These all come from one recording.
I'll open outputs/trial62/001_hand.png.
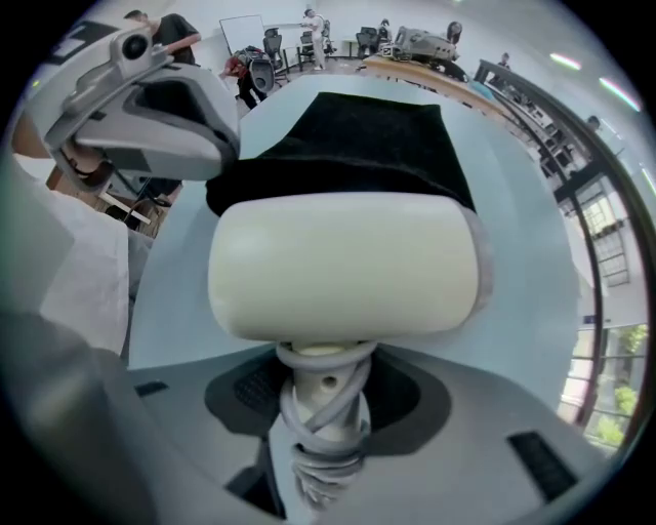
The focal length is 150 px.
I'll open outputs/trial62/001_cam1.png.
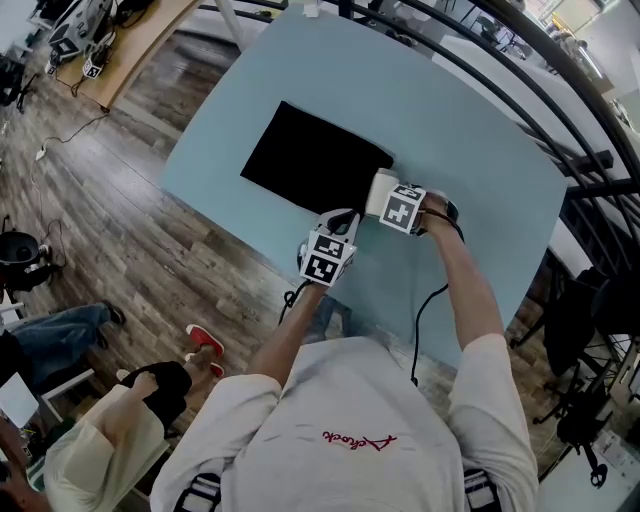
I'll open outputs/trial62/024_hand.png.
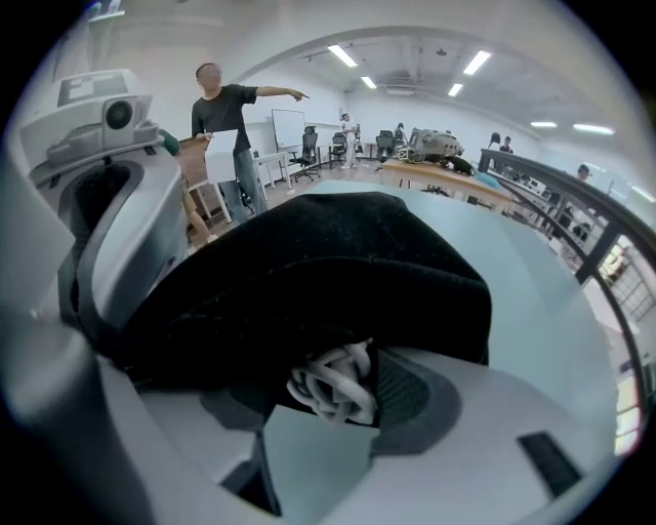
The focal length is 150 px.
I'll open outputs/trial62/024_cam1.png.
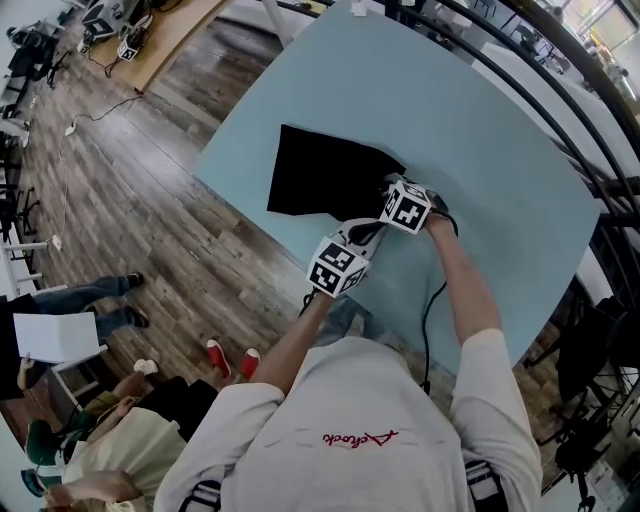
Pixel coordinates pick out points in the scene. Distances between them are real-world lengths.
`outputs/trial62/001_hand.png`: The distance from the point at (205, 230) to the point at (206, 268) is 0.053 metres.
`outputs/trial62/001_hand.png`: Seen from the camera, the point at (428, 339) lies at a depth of 0.126 metres.
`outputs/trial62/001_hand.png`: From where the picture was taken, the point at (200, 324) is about 0.139 metres away.
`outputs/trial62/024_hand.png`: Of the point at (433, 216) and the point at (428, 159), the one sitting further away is the point at (428, 159).
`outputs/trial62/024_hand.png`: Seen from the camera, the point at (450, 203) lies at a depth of 0.348 metres.
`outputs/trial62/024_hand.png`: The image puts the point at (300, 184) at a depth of 3.218 metres.
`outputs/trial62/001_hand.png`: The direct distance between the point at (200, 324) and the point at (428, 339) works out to 0.242 metres.
